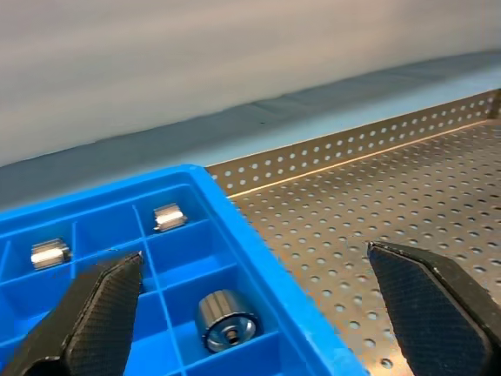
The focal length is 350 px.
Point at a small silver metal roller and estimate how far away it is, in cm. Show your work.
Location: (227, 322)
Opposite edges: (198, 331), (250, 307)
Span in pixels = sqrt((250 - 198)^2 + (331 - 307)^2) = 57 px
True span: about 3.6 cm
Distance = focal length * true span / span in pixels = 350 * 3.6 / 57 = 22.1 cm
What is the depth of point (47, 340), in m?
0.063
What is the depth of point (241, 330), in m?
0.213
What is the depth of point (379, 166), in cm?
45.7
